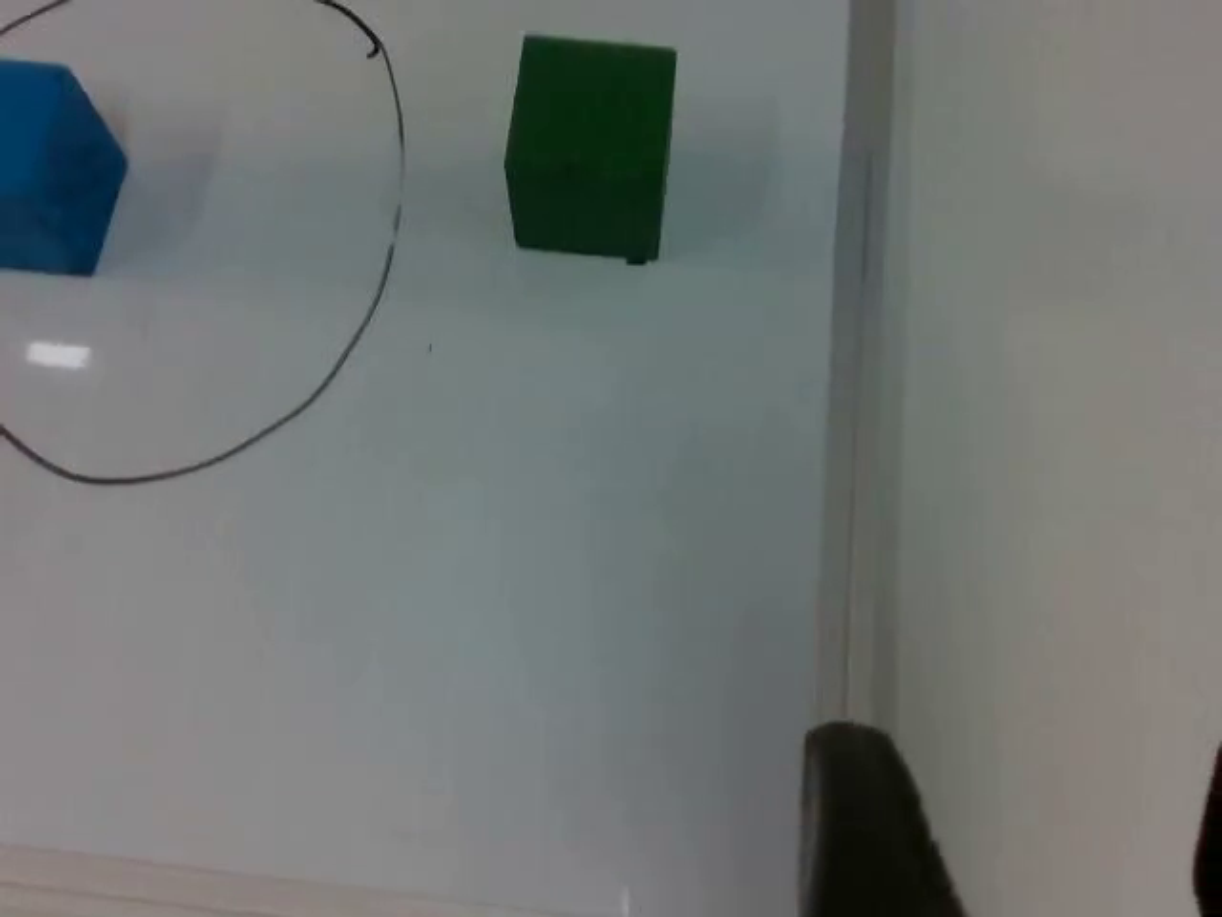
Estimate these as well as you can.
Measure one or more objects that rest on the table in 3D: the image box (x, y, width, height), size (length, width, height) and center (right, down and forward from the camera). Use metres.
green cube: [506, 36, 172, 228], [0.049, 0.048, 0.053], [-0.005, -0.099, 0.392] m

